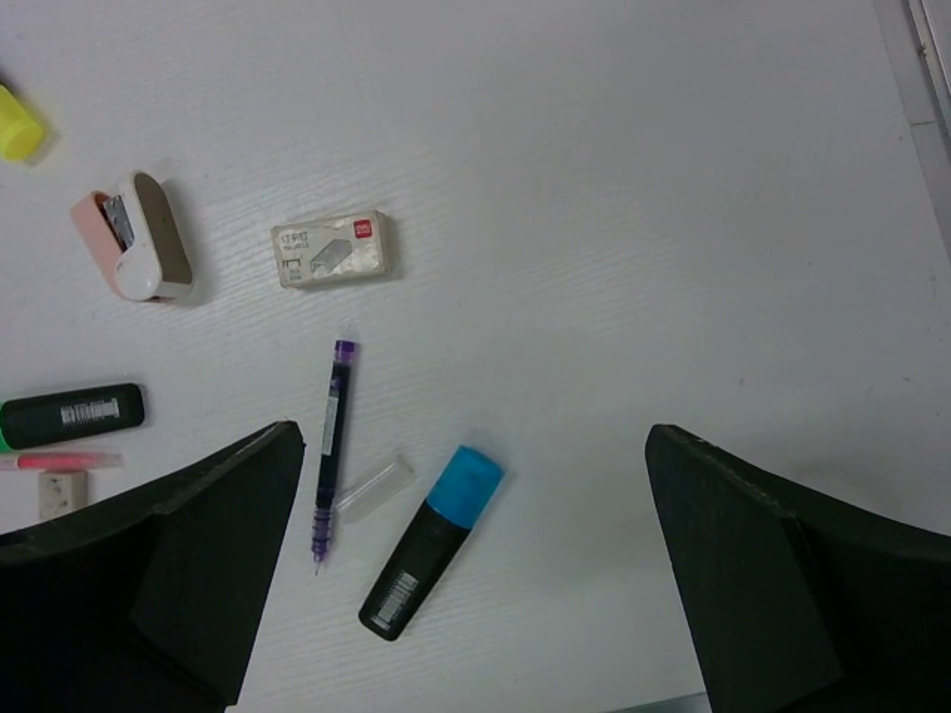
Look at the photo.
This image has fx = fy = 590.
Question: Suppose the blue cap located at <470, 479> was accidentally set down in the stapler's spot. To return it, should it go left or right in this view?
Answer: Right.

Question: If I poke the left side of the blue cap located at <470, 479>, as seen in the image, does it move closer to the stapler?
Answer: No.

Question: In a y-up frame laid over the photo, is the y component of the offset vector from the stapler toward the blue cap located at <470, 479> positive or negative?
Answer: Negative.

